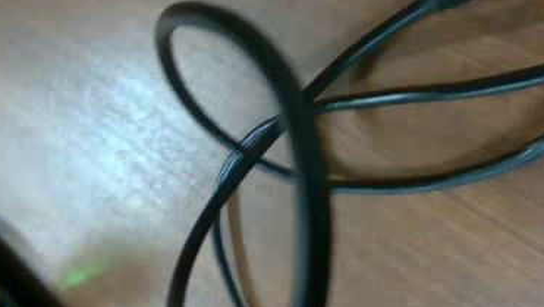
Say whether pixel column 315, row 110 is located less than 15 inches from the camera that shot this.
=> yes
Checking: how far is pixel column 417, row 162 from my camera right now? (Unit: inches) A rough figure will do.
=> around 7 inches
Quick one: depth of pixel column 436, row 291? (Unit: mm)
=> around 193 millimetres
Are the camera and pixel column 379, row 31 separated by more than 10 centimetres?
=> yes
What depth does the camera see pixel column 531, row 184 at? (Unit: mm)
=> around 169 millimetres
